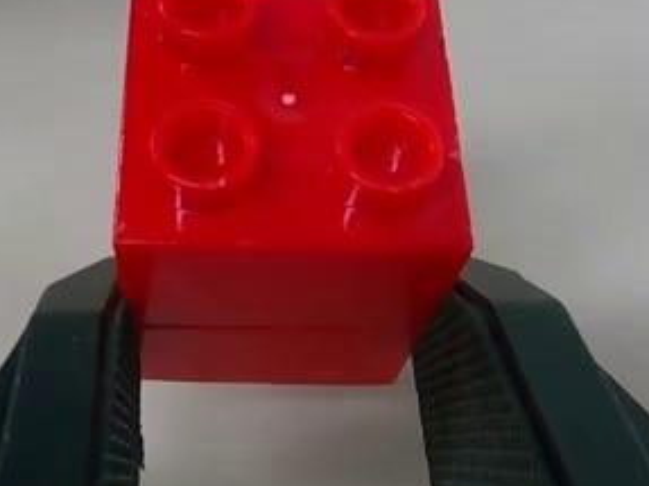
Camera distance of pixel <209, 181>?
7.5 centimeters
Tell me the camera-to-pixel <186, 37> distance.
8.2 centimeters
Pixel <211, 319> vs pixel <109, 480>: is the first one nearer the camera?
No
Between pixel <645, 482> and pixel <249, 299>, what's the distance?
3.7 centimeters
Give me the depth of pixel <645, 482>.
6.6 centimeters
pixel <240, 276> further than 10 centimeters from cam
No
